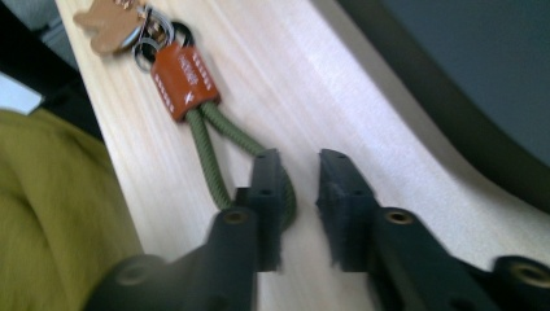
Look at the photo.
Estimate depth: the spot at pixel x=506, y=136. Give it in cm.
8.1 cm.
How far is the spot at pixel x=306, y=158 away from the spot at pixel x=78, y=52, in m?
0.142 m.
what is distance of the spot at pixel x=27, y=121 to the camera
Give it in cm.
22.3 cm.
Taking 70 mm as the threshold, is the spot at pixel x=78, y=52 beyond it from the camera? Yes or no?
Yes.
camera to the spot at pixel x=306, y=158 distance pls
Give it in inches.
4.7 in.
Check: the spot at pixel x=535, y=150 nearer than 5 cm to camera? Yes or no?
No.
